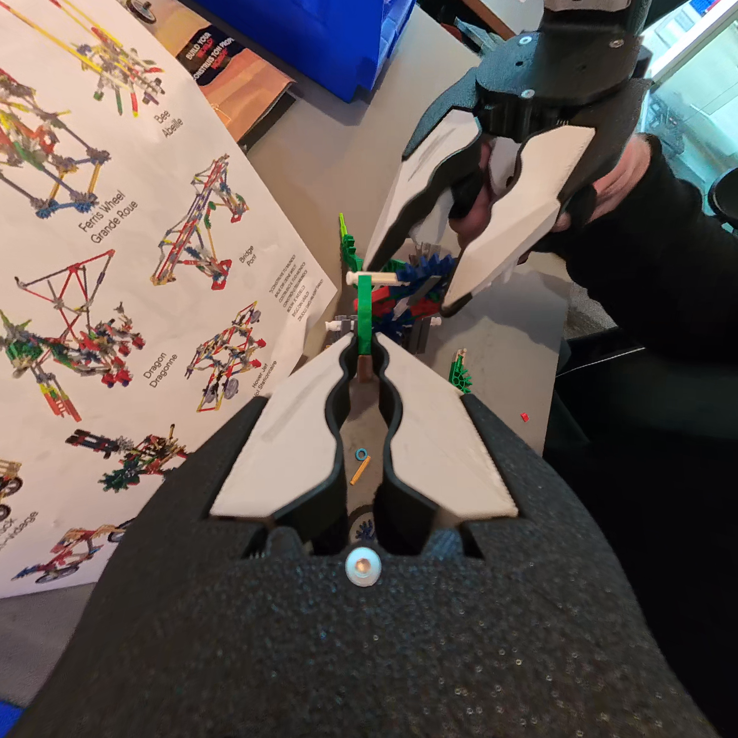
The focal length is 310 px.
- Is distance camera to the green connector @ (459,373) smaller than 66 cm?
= yep
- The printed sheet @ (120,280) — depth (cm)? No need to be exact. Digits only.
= 10
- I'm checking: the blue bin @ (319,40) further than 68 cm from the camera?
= nope
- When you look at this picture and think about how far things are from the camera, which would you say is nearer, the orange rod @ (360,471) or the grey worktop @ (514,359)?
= orange rod
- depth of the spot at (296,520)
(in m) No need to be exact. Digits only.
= 0.07
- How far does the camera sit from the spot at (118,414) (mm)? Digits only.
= 105
